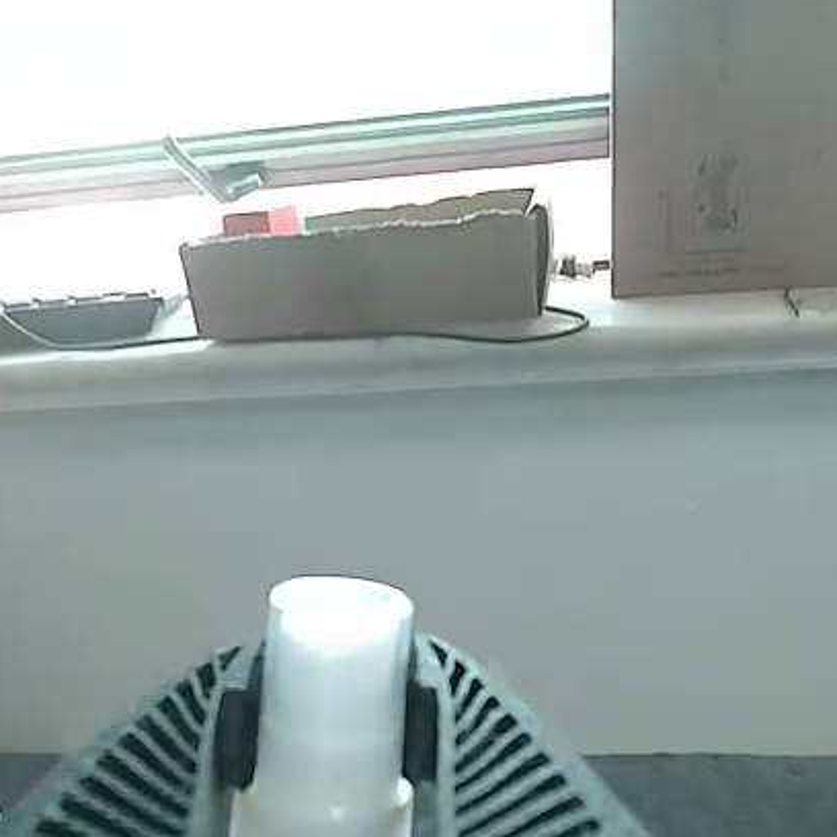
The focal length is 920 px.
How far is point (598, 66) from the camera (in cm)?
82.7
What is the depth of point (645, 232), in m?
0.481
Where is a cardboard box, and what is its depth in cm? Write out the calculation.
Position in the image: (454, 261)
Edges: (188, 288), (550, 251)
Apparent span = sqrt((550 - 188)**2 + (288 - 251)**2) = 364 px
Physical span ~ 18.2 cm
Distance from the camera = focal length * physical span / apparent span = 920 * 18.2 / 364 = 46.0 cm
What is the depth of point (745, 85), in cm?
44.2
